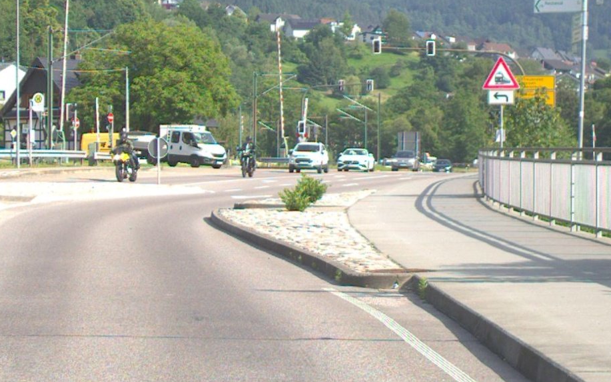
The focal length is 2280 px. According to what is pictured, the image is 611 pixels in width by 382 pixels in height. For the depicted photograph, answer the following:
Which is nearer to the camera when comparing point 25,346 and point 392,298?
point 25,346

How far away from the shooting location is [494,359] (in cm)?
1576

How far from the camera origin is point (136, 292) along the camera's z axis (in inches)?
838

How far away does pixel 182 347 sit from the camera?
52.7ft

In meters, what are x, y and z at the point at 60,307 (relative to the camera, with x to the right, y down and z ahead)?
(-2.04, 0.96, 19.03)

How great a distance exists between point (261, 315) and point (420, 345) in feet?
8.16

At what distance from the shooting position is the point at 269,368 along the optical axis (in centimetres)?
1492

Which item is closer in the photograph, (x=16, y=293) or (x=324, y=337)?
(x=324, y=337)

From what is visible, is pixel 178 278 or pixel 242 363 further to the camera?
pixel 178 278

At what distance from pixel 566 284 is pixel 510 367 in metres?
5.76

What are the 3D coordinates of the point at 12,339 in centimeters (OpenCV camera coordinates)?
(-212, 106, 1649)

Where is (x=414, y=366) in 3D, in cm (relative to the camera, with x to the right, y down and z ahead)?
(72, 114, 1511)

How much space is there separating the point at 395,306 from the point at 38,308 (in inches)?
128

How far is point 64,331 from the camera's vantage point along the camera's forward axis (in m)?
17.0

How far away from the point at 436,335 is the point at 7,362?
3.82 m

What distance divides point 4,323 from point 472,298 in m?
4.24

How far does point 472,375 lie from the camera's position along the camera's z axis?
14.8m

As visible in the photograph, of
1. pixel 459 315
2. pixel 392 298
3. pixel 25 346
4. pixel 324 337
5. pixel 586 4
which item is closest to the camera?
pixel 25 346

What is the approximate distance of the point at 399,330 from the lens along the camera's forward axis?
1786 centimetres

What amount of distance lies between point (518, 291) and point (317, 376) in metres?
5.84

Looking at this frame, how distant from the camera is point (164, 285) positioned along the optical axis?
73.5 feet

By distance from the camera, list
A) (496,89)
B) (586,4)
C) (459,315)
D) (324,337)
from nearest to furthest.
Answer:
(324,337) → (459,315) → (586,4) → (496,89)

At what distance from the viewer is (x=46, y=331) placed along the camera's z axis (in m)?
17.1
